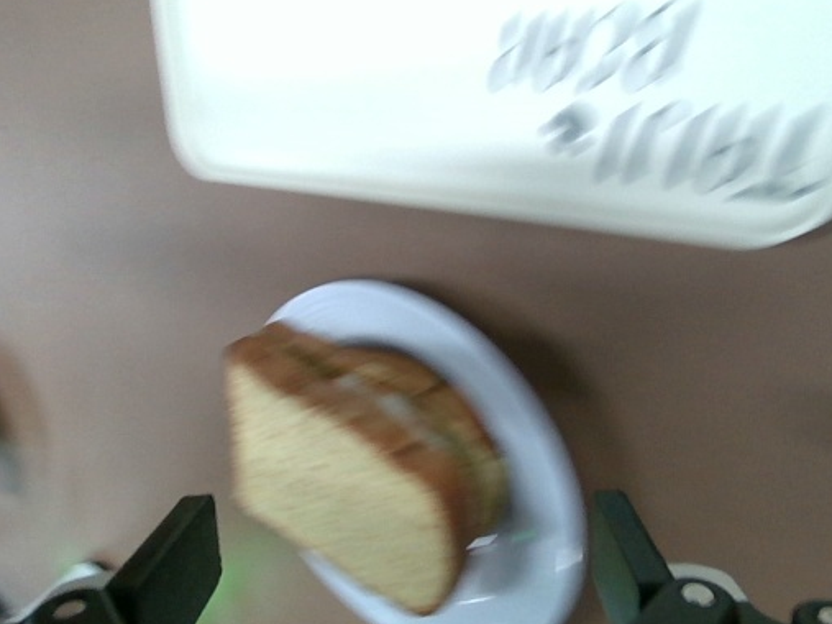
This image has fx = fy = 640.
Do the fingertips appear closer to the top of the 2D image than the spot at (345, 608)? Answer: Yes.
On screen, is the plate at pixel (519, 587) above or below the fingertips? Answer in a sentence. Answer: In the image, the plate at pixel (519, 587) is below the fingertips.
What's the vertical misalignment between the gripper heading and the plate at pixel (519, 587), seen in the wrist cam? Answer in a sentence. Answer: Go 0.115 m down.
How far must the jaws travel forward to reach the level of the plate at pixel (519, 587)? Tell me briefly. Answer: Around 0.138 m to go.
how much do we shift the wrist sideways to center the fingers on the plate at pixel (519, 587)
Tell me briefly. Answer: 0.048 m to the right, approximately.
